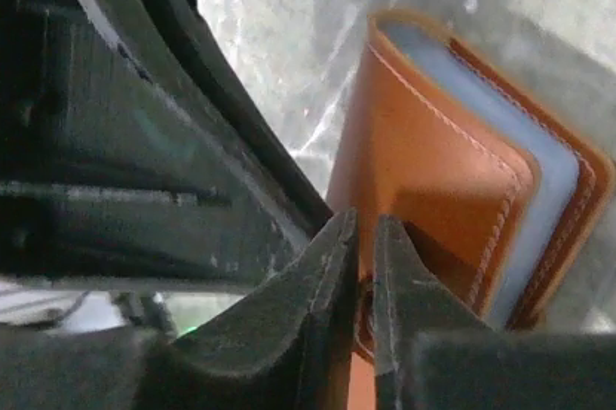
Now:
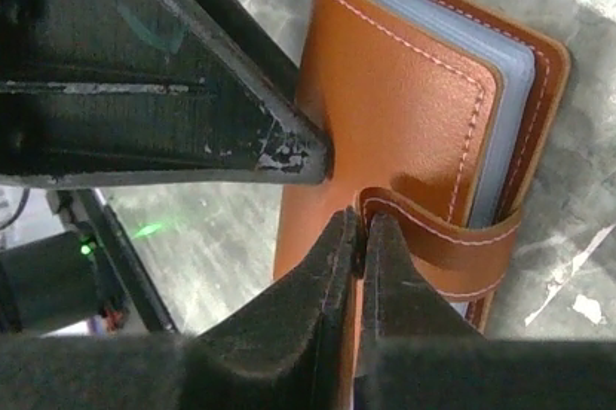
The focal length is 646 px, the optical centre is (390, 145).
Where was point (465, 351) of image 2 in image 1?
on the gripper
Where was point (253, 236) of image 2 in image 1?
hidden
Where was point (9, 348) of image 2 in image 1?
on the gripper
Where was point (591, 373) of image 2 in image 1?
on the gripper
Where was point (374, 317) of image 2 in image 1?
on the gripper
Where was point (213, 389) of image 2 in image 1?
on the gripper
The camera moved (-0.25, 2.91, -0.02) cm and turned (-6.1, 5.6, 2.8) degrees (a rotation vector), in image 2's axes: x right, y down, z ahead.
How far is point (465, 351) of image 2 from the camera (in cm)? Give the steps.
Same point in image 1: it moves with the camera, so can't triangulate
Estimated depth ~ 3.3 cm
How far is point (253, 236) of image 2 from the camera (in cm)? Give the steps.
Same point in image 1: hidden, so can't triangulate
Estimated depth ~ 27.8 cm
